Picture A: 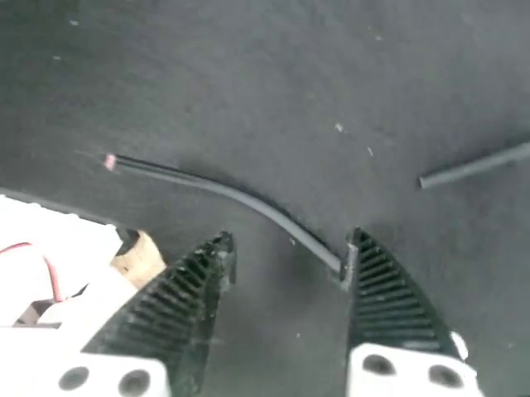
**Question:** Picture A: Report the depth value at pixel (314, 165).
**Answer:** 14 cm

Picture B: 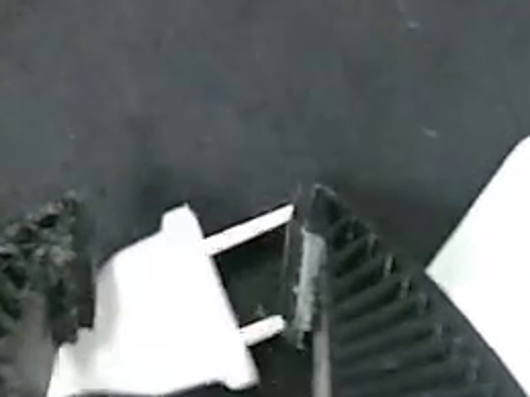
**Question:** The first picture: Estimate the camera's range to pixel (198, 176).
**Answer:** 14 cm

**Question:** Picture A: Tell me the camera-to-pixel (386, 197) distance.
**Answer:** 14 cm

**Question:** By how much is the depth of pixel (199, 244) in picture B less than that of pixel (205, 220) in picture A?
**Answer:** 2 cm

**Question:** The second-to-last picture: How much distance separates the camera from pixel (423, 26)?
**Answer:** 11 cm

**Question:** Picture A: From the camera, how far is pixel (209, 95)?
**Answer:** 12 cm

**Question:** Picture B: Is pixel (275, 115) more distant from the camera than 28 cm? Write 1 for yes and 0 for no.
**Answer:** 0

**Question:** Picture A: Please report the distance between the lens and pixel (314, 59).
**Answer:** 12 cm

